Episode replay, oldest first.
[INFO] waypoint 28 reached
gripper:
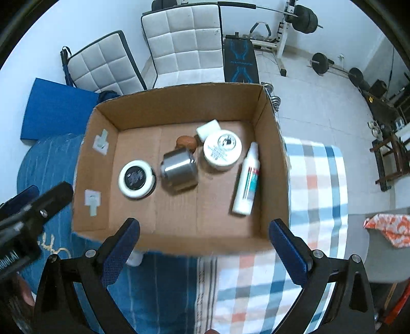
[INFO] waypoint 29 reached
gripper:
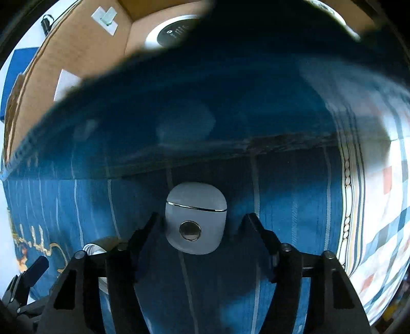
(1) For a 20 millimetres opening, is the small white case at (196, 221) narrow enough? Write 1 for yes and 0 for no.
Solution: 0
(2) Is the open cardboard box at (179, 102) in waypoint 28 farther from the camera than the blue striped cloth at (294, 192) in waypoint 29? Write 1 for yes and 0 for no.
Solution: 1
